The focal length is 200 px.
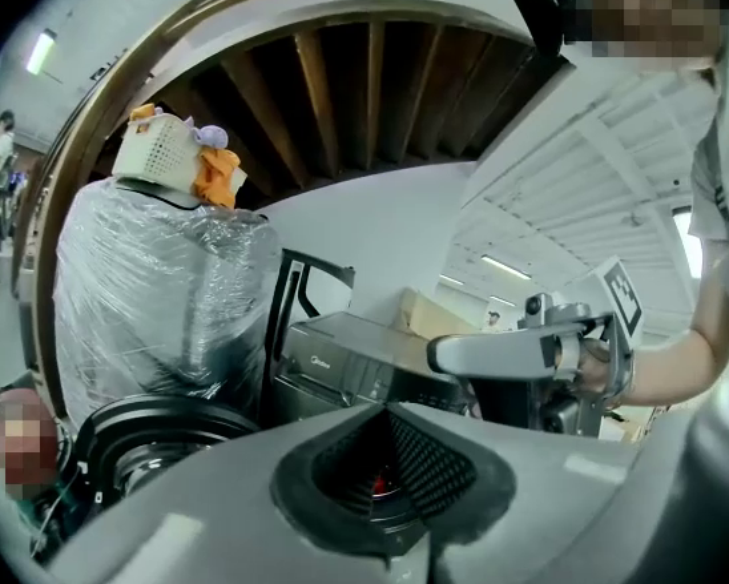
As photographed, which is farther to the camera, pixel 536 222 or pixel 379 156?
pixel 536 222

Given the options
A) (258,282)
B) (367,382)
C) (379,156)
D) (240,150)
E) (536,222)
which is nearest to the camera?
(367,382)

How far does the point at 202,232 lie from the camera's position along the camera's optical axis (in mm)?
335

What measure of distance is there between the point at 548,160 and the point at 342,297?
1.933 metres

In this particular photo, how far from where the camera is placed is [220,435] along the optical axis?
292mm

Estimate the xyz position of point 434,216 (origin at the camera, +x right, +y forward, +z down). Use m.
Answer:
(0.586, 1.605, -0.657)

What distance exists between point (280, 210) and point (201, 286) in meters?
1.322

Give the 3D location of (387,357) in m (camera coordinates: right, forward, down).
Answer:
(0.052, 0.441, 0.149)

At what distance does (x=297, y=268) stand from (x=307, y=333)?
28.01 inches

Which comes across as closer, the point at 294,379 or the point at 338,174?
the point at 294,379

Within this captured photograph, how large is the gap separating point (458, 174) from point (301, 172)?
133.1 cm

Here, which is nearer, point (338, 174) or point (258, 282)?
point (258, 282)

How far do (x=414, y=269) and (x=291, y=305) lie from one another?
101.4cm

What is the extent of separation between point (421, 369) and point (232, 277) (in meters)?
0.477

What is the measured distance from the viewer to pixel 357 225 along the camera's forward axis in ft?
5.081

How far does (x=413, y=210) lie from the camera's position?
1.582 meters

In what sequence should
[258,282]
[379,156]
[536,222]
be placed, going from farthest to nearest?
[536,222] → [379,156] → [258,282]

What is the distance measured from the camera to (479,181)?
167.4 cm

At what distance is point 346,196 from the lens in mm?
1521

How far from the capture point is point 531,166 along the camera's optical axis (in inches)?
48.45

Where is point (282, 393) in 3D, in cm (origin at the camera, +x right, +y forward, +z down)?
(-20.0, 43.6, 24.0)

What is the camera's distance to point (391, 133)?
117.4 cm

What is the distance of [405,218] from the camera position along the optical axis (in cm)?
158.2
